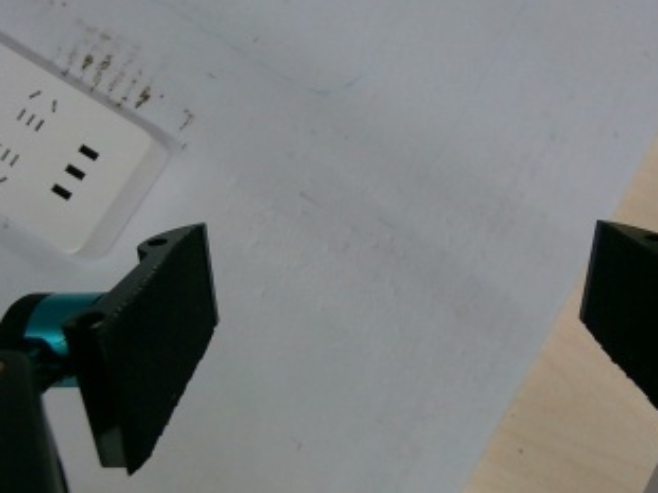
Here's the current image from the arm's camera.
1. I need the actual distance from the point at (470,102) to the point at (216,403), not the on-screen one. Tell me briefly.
Looks like 259 mm.
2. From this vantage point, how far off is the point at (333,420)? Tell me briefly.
Somewhere near 290 mm.
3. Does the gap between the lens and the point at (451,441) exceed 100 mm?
Yes
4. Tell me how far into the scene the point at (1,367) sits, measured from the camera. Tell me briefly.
It's about 62 mm away.
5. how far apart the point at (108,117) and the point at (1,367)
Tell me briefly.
Around 256 mm.
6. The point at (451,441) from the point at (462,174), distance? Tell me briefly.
It's about 173 mm.
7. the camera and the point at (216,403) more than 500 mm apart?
No
